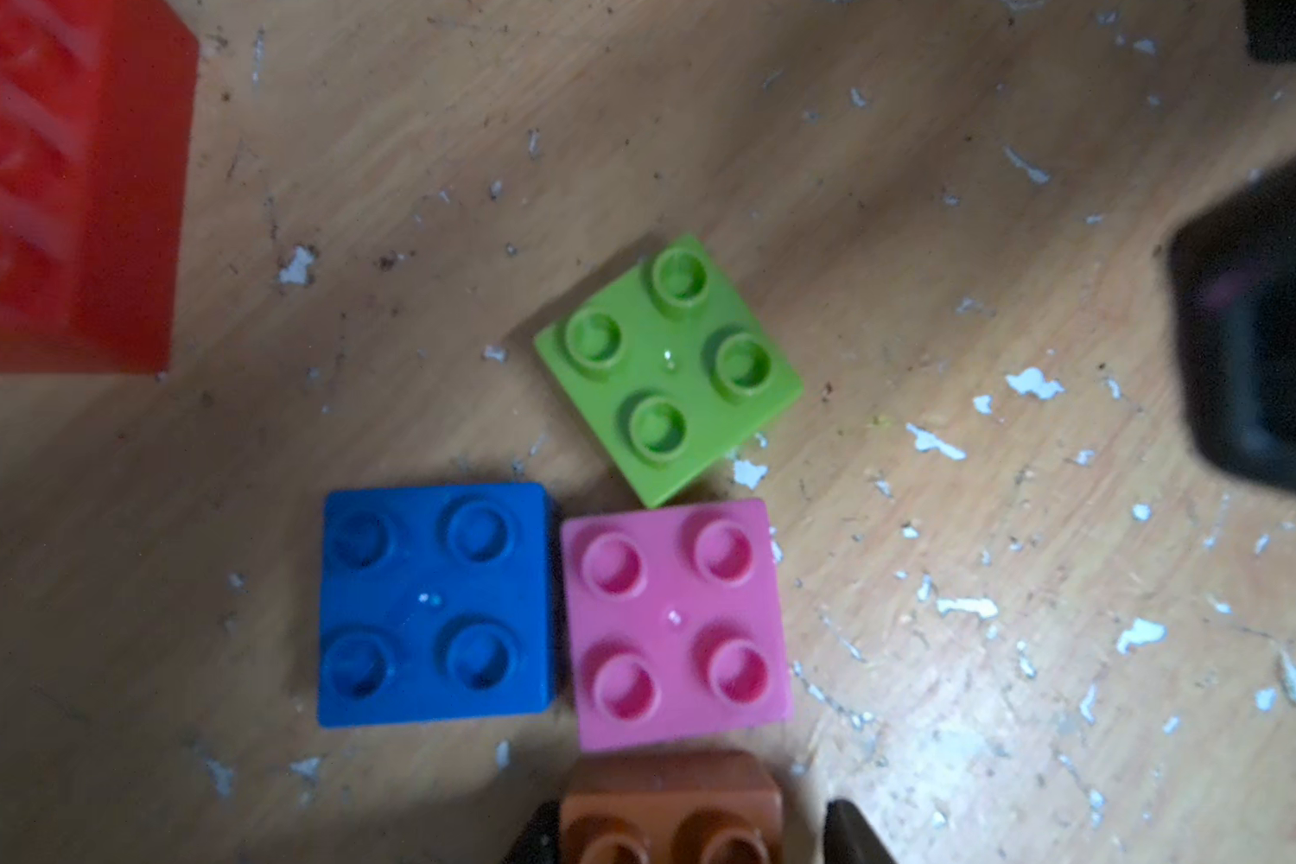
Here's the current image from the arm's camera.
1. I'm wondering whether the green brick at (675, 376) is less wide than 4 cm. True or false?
true
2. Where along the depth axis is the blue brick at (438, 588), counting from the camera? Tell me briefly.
I'd say 7.8 cm.
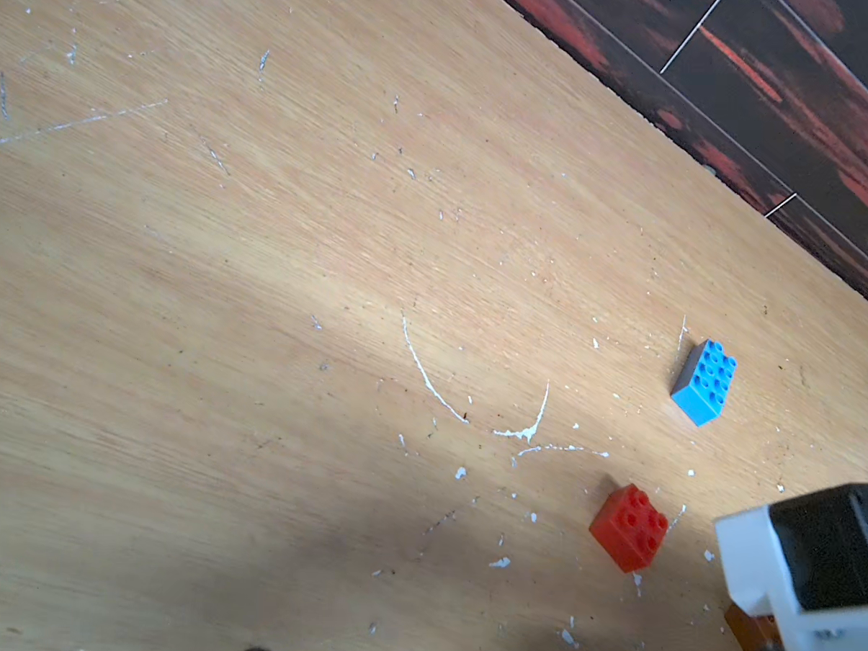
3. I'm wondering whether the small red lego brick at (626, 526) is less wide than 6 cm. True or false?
true
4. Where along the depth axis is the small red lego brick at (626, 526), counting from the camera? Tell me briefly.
I'd say 26.2 cm.
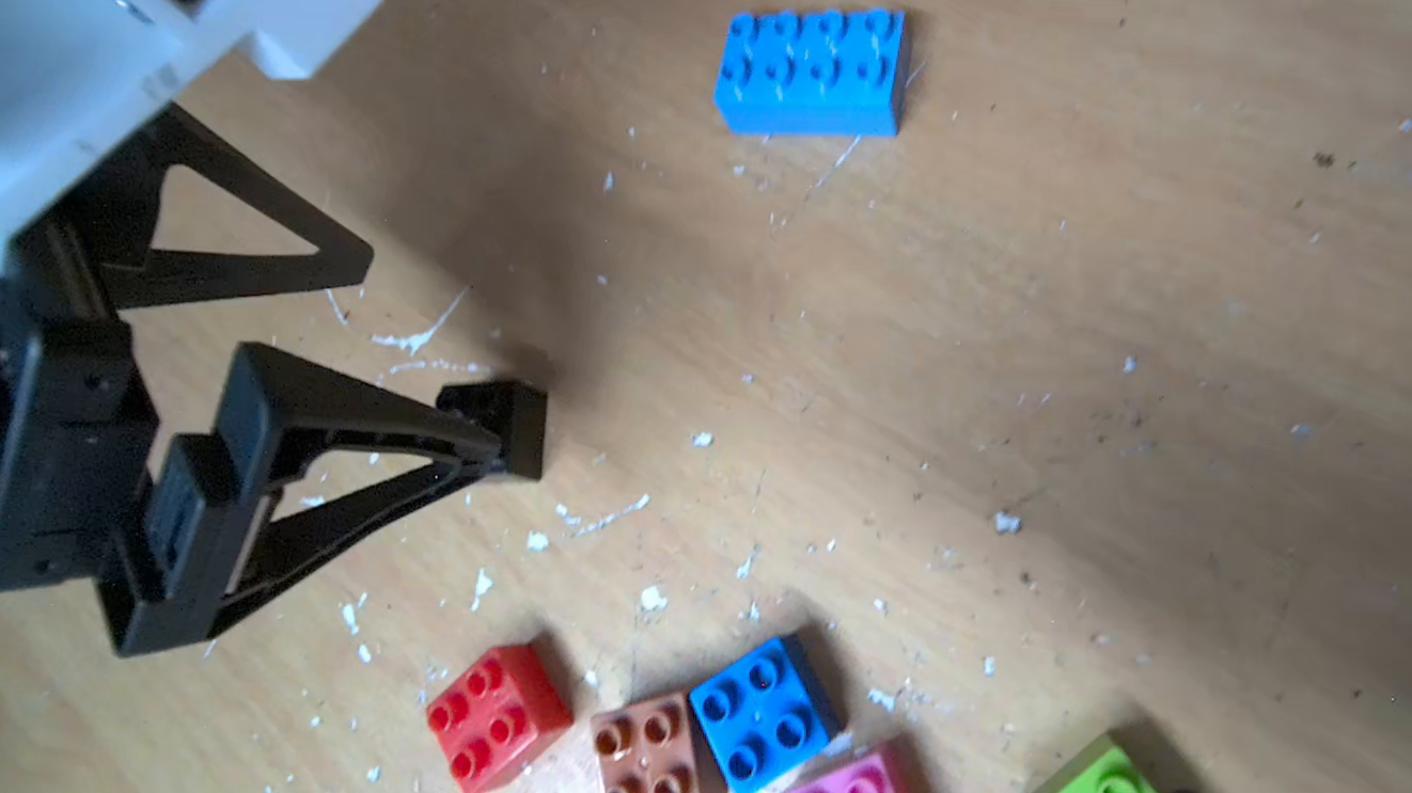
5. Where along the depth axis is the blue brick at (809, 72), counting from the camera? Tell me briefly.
I'd say 24.1 cm.
